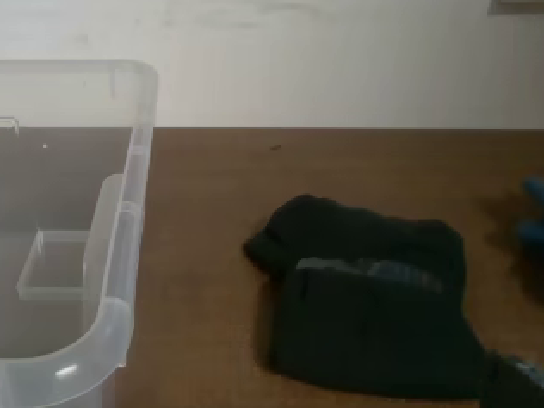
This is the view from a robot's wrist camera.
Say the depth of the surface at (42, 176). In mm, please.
Its depth is about 383 mm.

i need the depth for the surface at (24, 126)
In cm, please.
36.2 cm from the camera.

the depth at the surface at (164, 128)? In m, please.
Close to 0.619 m.

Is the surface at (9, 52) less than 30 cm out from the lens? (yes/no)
No

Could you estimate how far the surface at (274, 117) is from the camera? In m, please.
About 0.642 m.

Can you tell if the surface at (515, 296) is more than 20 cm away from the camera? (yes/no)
Yes

